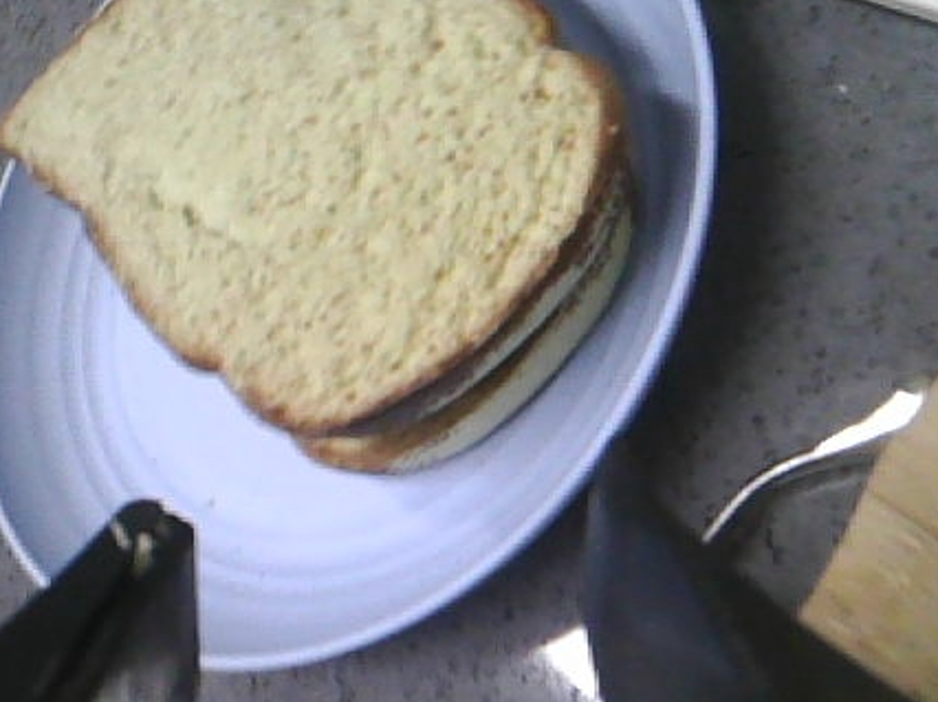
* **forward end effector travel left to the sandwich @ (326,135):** 12.7 cm.
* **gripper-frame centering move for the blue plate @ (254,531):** Left 3.1 cm and down 8.5 cm.
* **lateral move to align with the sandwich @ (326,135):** Left 1.1 cm.
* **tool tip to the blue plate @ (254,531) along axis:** 13.3 cm.
